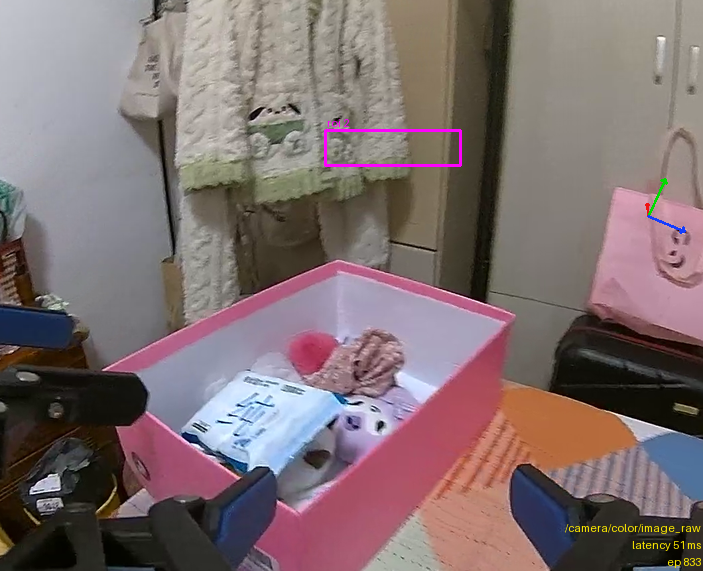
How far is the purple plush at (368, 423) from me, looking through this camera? As far as I can tell, the purple plush at (368, 423) is 0.394m from the camera.
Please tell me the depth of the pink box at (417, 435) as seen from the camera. Seen from the camera, the pink box at (417, 435) lies at a depth of 0.309m.
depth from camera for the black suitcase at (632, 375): Seen from the camera, the black suitcase at (632, 375) lies at a depth of 0.816m.
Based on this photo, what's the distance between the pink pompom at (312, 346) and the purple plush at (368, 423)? The 3D distance between the pink pompom at (312, 346) and the purple plush at (368, 423) comes to 0.123m.
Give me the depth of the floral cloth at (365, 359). The camera is separated from the floral cloth at (365, 359) by 0.416m.
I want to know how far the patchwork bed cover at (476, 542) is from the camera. Seen from the camera, the patchwork bed cover at (476, 542) lies at a depth of 0.321m.
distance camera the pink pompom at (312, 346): The pink pompom at (312, 346) sits 0.494m from the camera.
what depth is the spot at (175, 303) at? The depth at the spot at (175, 303) is 1.424m.
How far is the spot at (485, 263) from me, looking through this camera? The distance between the lens and the spot at (485, 263) is 1.177m.
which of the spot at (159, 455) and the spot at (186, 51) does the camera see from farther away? Between the spot at (159, 455) and the spot at (186, 51), the greater distance from the camera belongs to the spot at (186, 51).
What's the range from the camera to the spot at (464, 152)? The estimated depth of the spot at (464, 152) from the camera is 1.261m.
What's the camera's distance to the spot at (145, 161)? Looking through the camera, the spot at (145, 161) is about 1.401m away.
